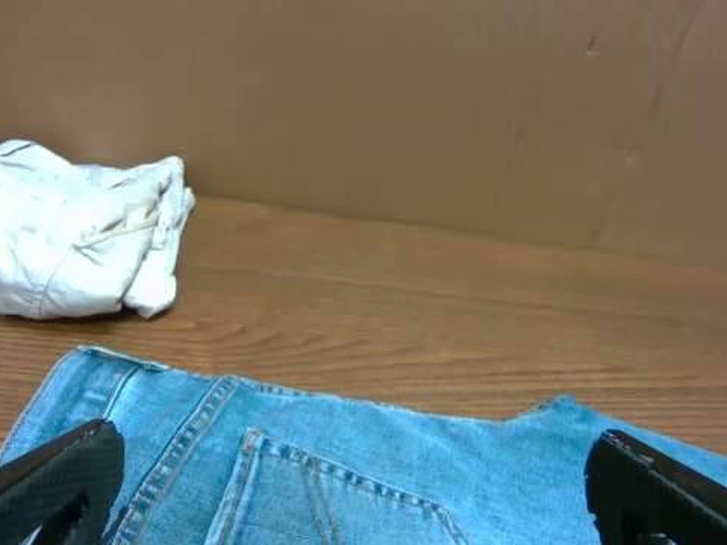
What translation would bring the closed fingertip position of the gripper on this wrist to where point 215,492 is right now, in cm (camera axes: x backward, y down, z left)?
(-15.7, 8.0, 7.5)

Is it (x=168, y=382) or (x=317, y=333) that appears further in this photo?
(x=317, y=333)

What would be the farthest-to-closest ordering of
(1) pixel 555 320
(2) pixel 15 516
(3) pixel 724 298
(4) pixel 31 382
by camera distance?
(3) pixel 724 298, (1) pixel 555 320, (4) pixel 31 382, (2) pixel 15 516

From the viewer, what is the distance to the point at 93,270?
36.0 centimetres

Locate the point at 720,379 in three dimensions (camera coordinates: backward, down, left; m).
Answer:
(-0.439, 0.096, -0.321)

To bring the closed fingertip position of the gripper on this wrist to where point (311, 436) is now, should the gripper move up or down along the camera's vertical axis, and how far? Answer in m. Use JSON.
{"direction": "down", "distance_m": 0.064}

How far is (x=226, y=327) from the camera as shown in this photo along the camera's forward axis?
39.0 cm

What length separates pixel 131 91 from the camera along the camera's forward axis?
1.774 ft

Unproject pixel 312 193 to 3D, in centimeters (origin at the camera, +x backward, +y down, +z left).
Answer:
(-60.8, -9.8, 6.3)

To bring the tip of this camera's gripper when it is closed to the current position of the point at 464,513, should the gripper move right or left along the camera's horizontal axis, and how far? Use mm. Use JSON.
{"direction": "right", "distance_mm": 57}

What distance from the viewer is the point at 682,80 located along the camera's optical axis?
54.8 cm

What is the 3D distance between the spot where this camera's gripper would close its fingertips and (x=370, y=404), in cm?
23.6

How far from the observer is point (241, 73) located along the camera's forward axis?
0.533m

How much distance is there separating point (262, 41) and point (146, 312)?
0.314 meters

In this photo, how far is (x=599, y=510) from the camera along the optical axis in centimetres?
9.3

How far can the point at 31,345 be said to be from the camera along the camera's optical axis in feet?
1.101

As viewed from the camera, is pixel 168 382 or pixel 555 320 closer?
pixel 168 382

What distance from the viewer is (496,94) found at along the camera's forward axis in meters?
0.550

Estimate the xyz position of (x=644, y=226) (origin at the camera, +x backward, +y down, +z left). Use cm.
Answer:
(-64.4, -6.1, -36.9)

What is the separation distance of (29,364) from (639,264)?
665 millimetres

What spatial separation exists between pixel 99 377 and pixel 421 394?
0.716 ft

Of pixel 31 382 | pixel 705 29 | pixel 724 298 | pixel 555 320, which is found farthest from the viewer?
pixel 724 298

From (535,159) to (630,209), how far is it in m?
0.152

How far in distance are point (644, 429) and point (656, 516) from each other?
1.111ft

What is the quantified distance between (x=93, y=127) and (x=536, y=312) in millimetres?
531

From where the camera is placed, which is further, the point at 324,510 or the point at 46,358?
the point at 46,358

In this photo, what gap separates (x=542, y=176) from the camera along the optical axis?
1.980 feet
